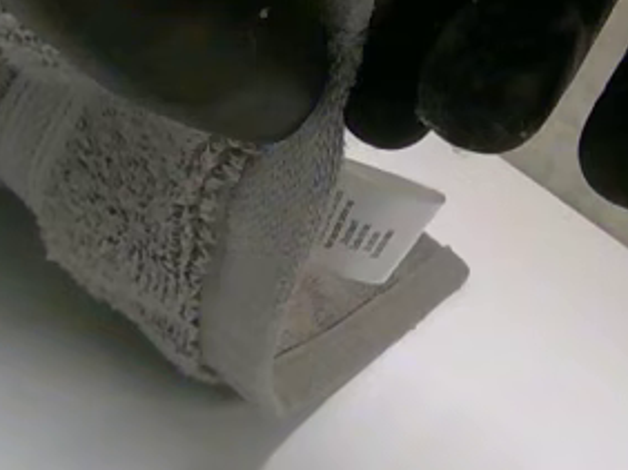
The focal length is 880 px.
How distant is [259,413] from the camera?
0.291 metres

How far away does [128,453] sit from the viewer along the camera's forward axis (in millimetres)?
249

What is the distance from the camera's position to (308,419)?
11.82 inches

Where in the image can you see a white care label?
(377, 230)

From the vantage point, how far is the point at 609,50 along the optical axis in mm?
634

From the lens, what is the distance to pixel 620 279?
59.8 centimetres

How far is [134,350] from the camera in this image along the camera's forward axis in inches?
11.14
